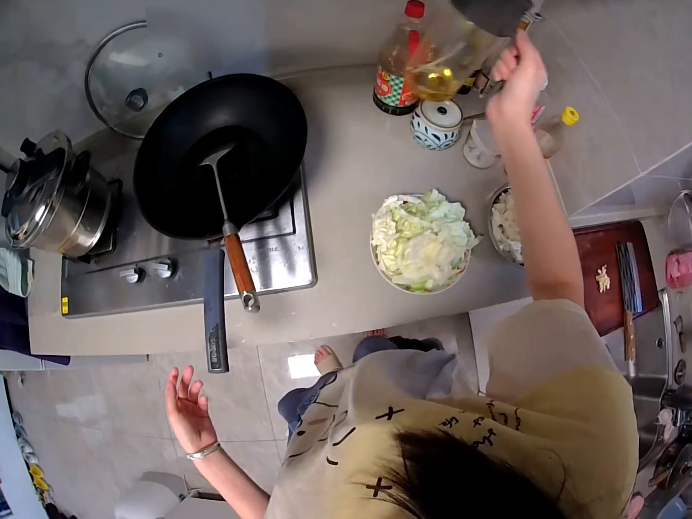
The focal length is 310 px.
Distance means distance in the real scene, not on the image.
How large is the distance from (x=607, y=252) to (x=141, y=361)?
2.033 metres

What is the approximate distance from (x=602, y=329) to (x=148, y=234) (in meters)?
1.172

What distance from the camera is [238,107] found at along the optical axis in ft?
1.769

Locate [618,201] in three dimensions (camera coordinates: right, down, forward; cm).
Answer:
(75.8, -16.6, 60.8)

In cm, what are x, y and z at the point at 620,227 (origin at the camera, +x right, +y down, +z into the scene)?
(75.9, -9.1, 60.9)

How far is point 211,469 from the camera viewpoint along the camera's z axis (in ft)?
1.111

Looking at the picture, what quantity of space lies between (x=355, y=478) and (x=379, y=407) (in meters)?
0.075

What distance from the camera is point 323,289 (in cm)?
58.4

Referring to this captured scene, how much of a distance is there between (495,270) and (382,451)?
1.774 ft

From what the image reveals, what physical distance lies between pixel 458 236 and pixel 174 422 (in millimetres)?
563

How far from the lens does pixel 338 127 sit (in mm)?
671

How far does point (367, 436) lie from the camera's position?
24.0cm

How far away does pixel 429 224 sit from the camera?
20.19 inches

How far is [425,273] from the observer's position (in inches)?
21.54

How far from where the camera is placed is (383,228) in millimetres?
530

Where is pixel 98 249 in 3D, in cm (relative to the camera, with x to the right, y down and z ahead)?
(-61.0, -2.5, 58.4)

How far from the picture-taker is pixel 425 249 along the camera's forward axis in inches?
20.60
